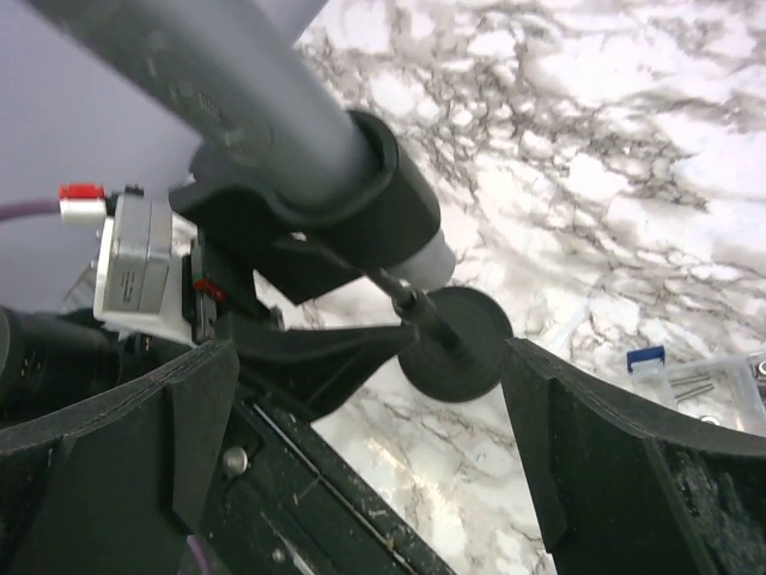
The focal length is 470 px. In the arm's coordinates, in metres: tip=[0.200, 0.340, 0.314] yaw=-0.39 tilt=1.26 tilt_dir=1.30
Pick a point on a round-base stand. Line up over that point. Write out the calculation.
Round-base stand: pixel (456, 374)
Going straight down, the gripper lands at: (498, 426)
Error right in the picture ≈ -0.032 m
Error up in the picture ≈ 0.046 m
Picture right, in the arm's axes = (cos(yaw), sin(yaw)) = (cos(-0.39), sin(-0.39)) = (0.925, -0.380)
Picture up, in the arm's axes = (-sin(yaw), cos(yaw)) = (0.380, 0.925)
Move = error right × picture right + error up × picture up = -0.032 × (0.925, -0.380) + 0.046 × (0.380, 0.925) = (-0.012, 0.055) m
Goal = tip + move = (0.200, 0.340) + (-0.012, 0.055) = (0.188, 0.395) m
Length of the move = √((-0.012)² + 0.055²) = 0.056 m
Already lined up (within 0.02 m)? 0.056 ≥ 0.02, so no
